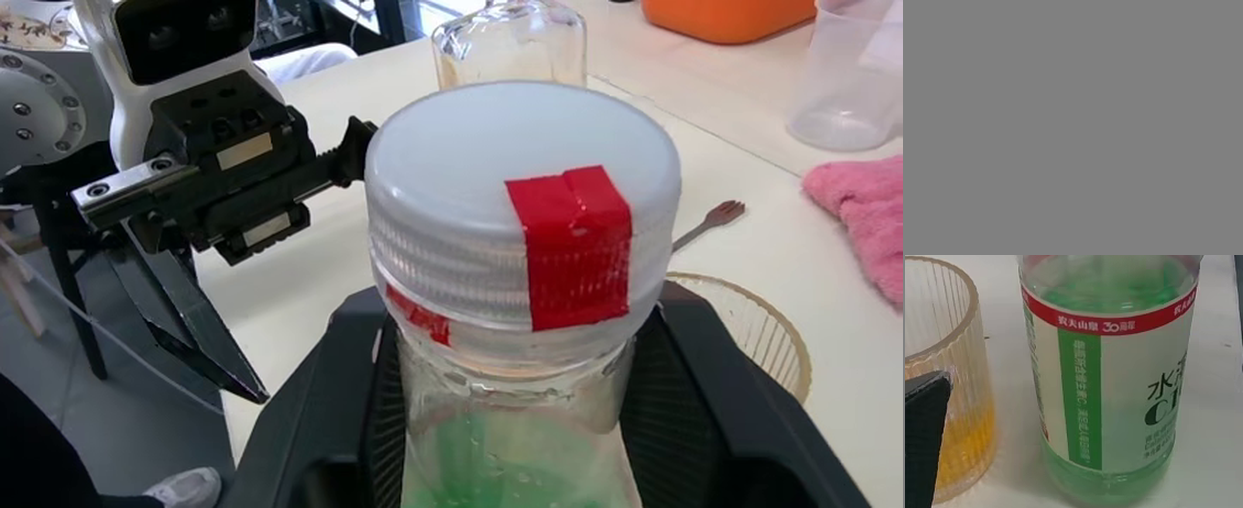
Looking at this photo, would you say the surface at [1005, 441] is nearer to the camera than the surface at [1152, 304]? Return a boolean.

False

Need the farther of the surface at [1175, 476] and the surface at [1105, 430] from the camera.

That would be the surface at [1175, 476].

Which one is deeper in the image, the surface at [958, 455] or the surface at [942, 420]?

The surface at [958, 455] is the farther one.

